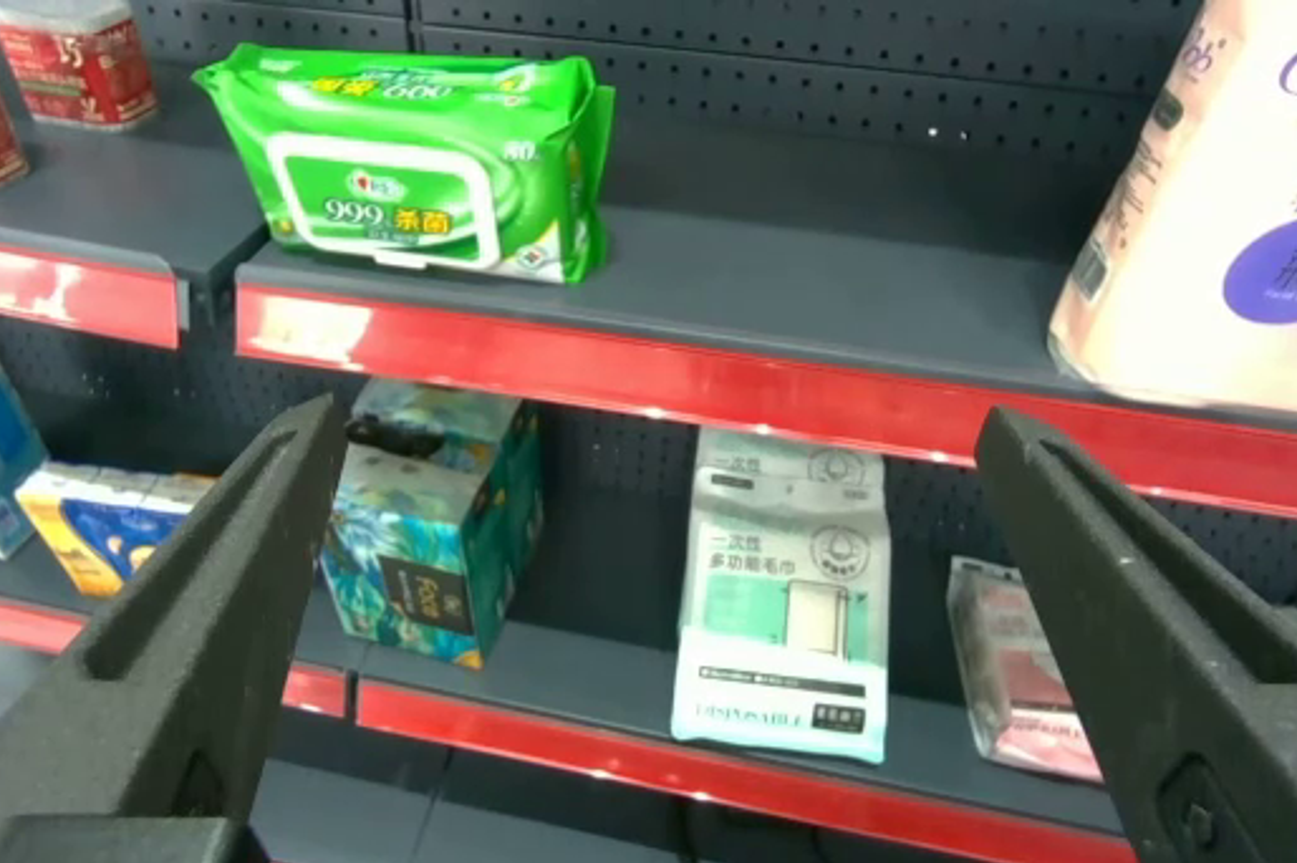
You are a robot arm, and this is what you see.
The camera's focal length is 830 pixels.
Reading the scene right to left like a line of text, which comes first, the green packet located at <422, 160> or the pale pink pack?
The pale pink pack

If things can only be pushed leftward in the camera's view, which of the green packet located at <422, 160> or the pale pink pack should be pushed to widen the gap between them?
The green packet

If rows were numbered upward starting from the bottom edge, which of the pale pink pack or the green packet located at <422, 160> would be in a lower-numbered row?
The pale pink pack

